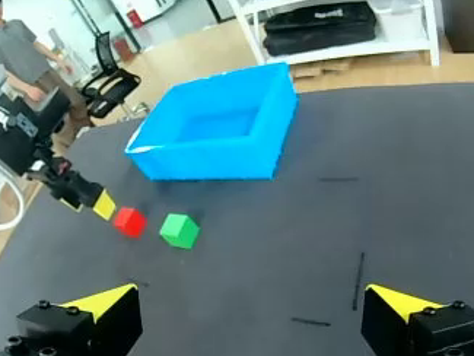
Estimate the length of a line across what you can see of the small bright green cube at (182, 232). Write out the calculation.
True span ≈ 4.4 cm
Edges: (163, 222), (196, 239)
Span in the image = √((196 - 163)² + (239 - 222)²) = 37 px
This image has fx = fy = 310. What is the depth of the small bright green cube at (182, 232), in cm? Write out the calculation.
Depth = focal length × true span / span in the image = 310 × 4.4 / 37 = 36.9 cm
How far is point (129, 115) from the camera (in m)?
2.154
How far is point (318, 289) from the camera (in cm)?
27.1
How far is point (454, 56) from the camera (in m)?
1.505
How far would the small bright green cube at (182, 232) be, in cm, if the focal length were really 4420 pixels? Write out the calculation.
Depth = focal length × true span / span in the image = 4420 × 4.4 / 37 = 525.6 cm
